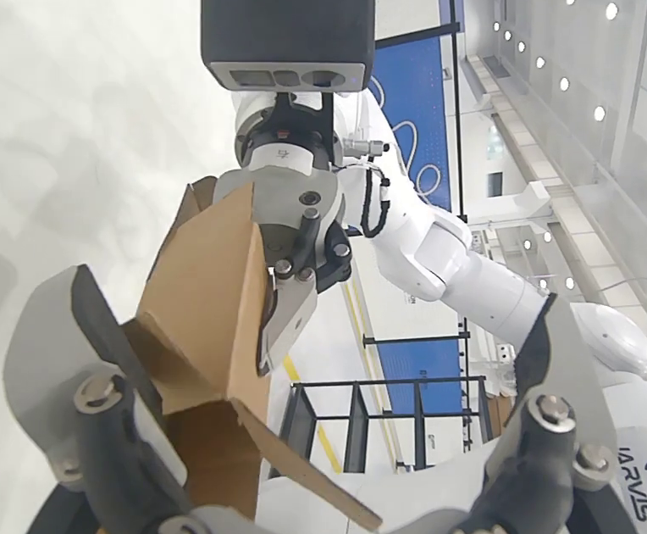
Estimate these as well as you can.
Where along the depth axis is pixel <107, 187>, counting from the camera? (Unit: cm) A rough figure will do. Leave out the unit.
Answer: 37
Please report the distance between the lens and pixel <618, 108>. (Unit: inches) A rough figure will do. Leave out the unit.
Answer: 186
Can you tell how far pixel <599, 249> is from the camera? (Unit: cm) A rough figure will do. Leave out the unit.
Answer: 515
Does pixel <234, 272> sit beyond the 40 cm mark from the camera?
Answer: no
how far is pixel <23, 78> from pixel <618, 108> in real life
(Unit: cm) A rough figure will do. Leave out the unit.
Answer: 611
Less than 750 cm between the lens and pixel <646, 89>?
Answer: yes
